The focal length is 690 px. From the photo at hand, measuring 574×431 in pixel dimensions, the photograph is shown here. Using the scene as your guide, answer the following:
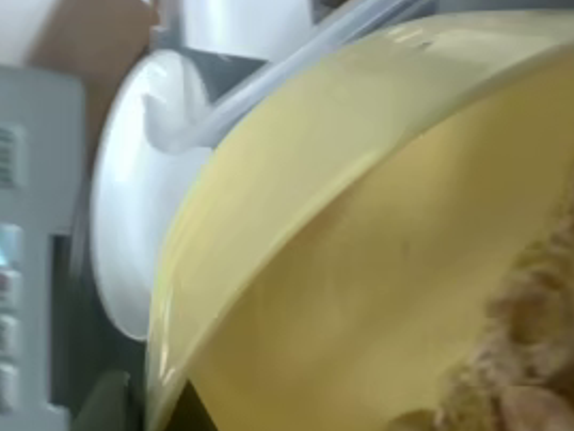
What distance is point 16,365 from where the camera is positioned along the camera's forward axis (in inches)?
21.30

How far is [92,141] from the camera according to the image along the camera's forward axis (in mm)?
621

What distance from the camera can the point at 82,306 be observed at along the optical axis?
562mm

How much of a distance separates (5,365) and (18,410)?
37 mm

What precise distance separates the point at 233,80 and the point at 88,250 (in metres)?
0.34

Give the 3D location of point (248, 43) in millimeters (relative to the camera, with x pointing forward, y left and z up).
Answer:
(276, 15, 69)

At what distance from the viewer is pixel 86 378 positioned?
53.9cm

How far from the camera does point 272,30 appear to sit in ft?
0.94

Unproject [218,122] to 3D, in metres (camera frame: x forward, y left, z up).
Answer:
(0.211, 0.021, 0.028)

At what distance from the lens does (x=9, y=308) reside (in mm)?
555

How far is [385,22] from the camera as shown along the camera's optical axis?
162 mm

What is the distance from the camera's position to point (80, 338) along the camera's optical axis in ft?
1.84

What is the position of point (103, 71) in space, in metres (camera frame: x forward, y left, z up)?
(0.605, 0.166, 0.130)

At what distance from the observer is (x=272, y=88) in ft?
0.61
